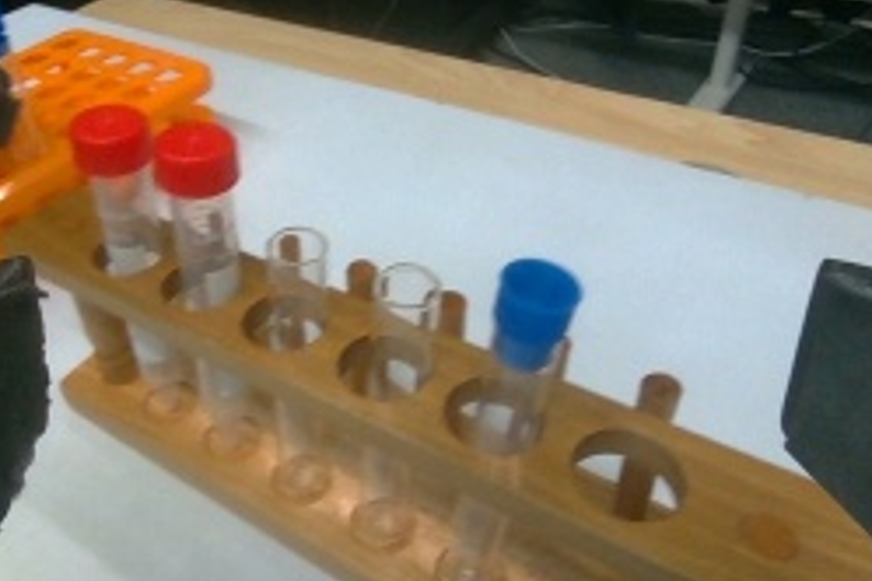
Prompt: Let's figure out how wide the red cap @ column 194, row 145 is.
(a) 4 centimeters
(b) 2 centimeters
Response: b

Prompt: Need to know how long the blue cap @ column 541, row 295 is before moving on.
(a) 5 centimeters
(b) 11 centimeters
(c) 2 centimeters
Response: c

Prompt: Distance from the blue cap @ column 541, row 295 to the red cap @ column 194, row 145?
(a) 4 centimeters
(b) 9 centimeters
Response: b

